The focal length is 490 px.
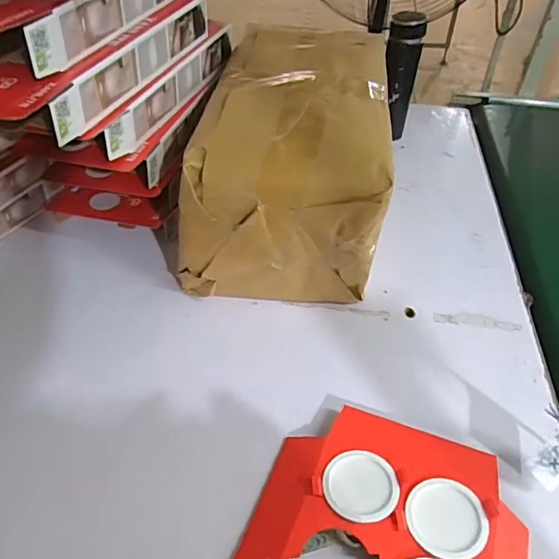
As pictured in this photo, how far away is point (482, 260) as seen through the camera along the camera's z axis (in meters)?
0.77

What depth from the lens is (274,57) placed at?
0.76 metres

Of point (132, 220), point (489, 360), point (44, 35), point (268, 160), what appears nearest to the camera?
point (44, 35)

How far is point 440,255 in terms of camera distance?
764 mm

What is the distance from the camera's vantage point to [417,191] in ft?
2.90

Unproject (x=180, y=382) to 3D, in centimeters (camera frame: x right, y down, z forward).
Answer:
(-11.8, 12.3, 58.4)

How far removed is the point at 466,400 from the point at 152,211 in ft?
1.66

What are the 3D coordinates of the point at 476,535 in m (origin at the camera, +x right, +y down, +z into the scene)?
(0.178, 0.231, 0.441)

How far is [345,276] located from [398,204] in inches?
10.64

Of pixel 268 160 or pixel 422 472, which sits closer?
pixel 422 472

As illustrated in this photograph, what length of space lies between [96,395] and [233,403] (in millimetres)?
162

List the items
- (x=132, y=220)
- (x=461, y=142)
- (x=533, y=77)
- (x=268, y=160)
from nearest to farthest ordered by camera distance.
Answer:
(x=268, y=160) < (x=132, y=220) < (x=461, y=142) < (x=533, y=77)

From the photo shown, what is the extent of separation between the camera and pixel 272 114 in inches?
24.81

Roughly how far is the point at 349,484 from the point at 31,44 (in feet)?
1.70

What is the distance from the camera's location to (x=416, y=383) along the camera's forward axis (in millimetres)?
600

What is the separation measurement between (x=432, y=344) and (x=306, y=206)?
0.26 metres

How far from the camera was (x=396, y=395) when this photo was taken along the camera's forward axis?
0.59m

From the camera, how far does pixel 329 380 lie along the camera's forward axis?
0.60 metres

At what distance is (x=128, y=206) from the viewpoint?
0.74 m

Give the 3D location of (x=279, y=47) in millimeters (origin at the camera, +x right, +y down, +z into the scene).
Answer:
(0, -368, 778)

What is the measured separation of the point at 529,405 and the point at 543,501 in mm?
116

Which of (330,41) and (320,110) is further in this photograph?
(330,41)

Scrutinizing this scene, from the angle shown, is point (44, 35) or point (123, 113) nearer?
point (44, 35)
